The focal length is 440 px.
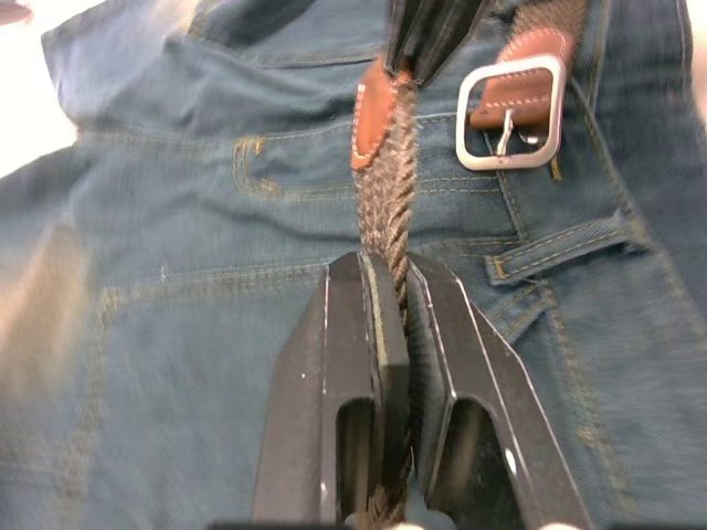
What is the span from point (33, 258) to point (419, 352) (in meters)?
0.307

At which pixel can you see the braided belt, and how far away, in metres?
[389, 187], 0.088 metres

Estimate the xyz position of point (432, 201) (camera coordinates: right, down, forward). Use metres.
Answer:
(0.035, -0.027, 0.189)

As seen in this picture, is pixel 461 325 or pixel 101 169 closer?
pixel 461 325

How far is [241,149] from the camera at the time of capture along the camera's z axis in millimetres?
252

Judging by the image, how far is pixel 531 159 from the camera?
17.4cm

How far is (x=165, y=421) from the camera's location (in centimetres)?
18.7

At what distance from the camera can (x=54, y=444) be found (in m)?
0.202

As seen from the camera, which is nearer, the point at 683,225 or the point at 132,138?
the point at 683,225

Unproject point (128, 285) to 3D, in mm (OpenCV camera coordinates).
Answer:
(-121, 13, 236)

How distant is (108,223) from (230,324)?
129mm

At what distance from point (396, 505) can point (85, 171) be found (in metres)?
0.320

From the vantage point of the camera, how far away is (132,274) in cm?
23.9

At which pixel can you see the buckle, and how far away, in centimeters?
[510, 115], 18.1 centimeters

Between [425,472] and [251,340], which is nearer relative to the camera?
[425,472]

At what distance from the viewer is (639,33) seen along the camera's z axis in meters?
0.185

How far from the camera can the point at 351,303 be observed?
7.0 cm

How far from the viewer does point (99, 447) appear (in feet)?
0.630

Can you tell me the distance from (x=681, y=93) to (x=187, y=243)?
9.22 inches
